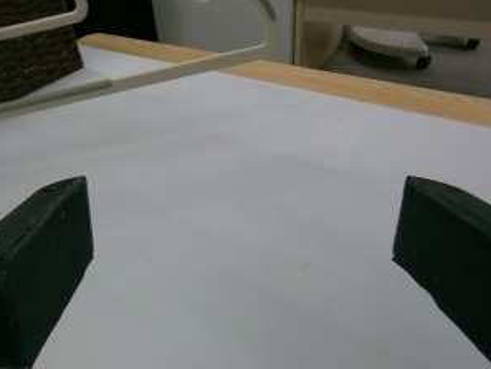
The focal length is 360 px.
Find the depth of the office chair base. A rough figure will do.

approximately 1674 millimetres

